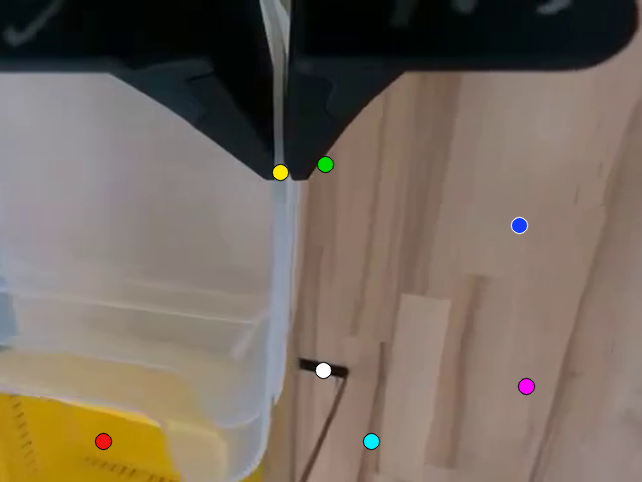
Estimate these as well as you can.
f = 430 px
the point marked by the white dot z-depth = 41.7 centimeters
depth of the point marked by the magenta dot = 36.6 centimeters
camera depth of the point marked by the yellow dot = 10.0 centimeters
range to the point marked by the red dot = 29.2 centimeters
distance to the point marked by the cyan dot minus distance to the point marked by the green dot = 7.8 centimeters
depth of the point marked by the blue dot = 32.5 centimeters
